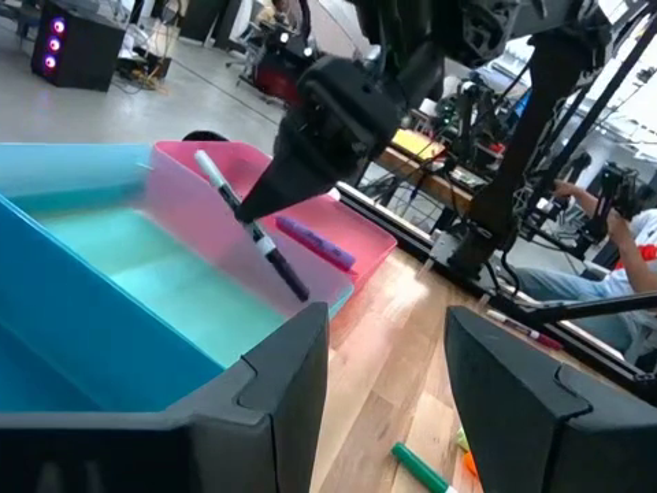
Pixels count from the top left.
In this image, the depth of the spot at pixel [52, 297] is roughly 26.1 cm.
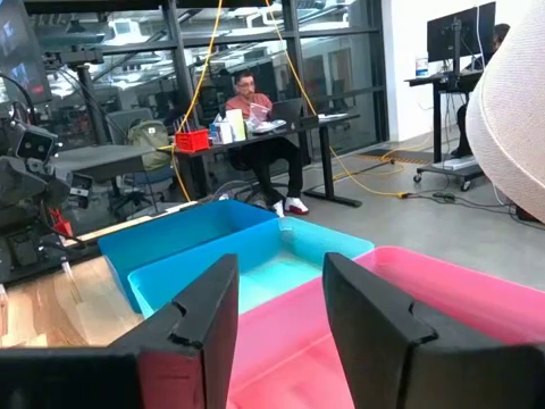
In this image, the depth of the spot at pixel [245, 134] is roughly 267.4 cm.
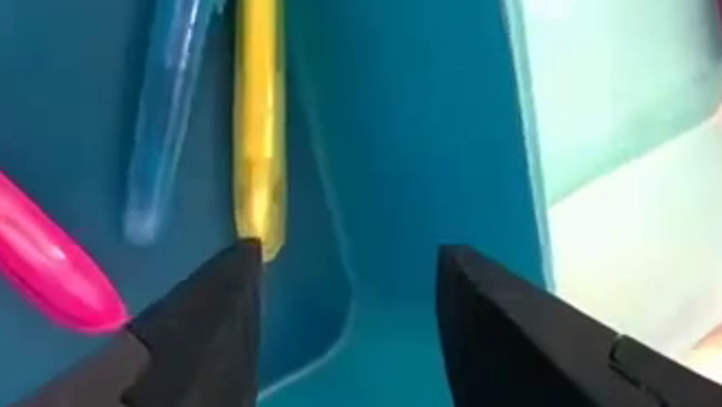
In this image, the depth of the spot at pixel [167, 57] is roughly 15.6 cm.
